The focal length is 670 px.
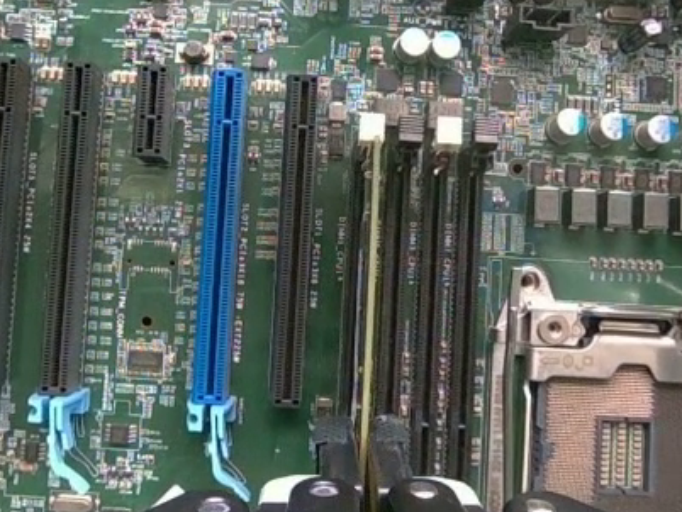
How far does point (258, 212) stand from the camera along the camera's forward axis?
0.189m

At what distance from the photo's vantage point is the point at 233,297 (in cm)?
18.5

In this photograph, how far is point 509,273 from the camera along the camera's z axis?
0.193 metres

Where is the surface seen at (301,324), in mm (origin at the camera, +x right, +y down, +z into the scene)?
(-11, 19, 185)

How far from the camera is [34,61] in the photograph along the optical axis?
0.605ft

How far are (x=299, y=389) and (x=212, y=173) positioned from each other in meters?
0.063

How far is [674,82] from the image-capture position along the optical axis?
19.9cm

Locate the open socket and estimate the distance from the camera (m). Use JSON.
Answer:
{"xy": [623, 429], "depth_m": 0.193}

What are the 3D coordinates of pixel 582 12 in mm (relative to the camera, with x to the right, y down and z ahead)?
(72, -72, 197)

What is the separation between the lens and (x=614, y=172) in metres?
0.196

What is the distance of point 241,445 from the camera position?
0.614 ft

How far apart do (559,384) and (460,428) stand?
0.030m

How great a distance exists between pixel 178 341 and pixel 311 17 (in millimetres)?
100

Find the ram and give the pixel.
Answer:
[370,283]

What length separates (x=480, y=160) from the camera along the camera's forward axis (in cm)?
18.1

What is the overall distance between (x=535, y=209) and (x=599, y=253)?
0.96 inches
